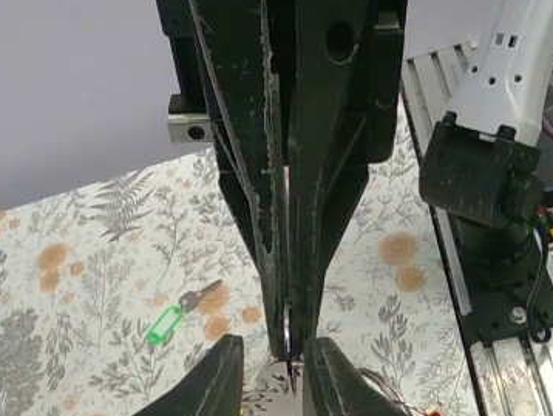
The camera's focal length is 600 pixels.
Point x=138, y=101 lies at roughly 83 cm from the camera.
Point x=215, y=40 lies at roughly 15 cm from the camera.
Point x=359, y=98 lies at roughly 19 cm from the camera.
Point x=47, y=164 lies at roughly 90 cm from the camera.
